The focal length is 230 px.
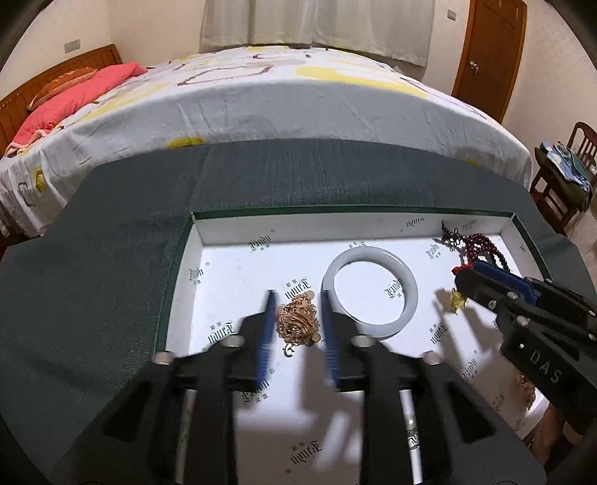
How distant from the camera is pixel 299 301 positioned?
14.2 cm

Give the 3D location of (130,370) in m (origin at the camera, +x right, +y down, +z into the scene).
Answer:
(-0.114, 0.088, 0.105)

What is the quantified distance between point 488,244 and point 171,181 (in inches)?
14.52

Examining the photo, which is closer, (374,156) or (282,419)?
(282,419)

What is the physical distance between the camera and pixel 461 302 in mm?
140

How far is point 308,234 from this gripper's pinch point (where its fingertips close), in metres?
0.059

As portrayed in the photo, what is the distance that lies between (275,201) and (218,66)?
0.623 metres

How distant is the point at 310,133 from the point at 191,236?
27.4 cm

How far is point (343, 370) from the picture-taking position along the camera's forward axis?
6.6 centimetres

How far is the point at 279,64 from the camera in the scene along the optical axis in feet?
1.545

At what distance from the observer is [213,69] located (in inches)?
19.04

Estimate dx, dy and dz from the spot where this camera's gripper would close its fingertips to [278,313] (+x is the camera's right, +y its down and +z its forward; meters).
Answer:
(-0.012, 0.010, 0.006)

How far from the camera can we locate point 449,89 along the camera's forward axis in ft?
4.466

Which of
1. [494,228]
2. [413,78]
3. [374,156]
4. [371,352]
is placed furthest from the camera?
[413,78]

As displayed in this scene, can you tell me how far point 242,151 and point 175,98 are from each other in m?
0.178

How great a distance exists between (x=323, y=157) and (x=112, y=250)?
10.85 inches

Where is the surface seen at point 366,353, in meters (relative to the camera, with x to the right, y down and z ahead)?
(0.023, 0.039, 0.070)

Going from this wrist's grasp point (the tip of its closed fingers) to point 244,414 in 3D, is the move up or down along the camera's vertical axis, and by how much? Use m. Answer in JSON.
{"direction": "down", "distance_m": 0.063}

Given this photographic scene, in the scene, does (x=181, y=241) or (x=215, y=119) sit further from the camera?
(x=215, y=119)

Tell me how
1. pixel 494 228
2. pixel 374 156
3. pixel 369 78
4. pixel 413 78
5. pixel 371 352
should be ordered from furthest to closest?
1. pixel 413 78
2. pixel 369 78
3. pixel 374 156
4. pixel 494 228
5. pixel 371 352

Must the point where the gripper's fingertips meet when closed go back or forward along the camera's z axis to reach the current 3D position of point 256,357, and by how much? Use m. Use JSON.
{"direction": "back", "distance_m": 0.062}

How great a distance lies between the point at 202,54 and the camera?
107.8 centimetres

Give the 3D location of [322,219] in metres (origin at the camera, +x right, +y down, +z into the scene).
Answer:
(0.018, -0.015, 0.166)

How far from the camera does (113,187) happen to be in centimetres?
25.0

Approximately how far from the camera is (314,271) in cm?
16.4

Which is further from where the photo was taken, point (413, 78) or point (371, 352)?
point (413, 78)

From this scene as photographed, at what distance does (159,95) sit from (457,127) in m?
0.578
